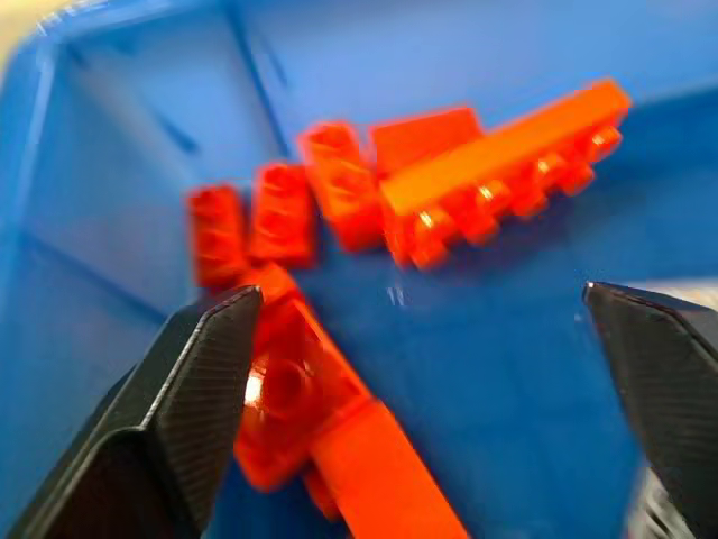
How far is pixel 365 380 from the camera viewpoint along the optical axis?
0.134m

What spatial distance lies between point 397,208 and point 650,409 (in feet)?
0.233

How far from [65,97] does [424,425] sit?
0.430ft

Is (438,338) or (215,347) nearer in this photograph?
(215,347)

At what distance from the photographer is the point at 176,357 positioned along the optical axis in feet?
0.223

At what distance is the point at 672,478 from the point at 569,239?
0.288 ft

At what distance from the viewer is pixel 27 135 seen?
0.103m

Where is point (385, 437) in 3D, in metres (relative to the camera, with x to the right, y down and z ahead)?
(0.008, 0.040, 0.105)

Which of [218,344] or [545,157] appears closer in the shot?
[218,344]

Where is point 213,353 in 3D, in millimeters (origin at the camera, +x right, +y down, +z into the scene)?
(-23, 14, 74)

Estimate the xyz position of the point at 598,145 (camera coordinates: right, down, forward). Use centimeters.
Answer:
(7.2, -3.6, 12.8)

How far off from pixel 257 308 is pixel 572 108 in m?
0.104

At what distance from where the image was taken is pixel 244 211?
15.2 centimetres

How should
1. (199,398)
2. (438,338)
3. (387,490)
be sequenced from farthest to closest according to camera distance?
(438,338), (387,490), (199,398)

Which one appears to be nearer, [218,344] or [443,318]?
[218,344]

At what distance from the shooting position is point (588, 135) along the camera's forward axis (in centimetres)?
12.7

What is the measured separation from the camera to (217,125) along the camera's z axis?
149mm

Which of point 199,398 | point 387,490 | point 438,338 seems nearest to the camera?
point 199,398

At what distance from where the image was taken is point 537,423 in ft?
0.400

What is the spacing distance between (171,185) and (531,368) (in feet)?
0.428

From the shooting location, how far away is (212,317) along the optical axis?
0.254 feet

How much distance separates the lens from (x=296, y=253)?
140 mm

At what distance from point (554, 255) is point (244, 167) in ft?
0.363
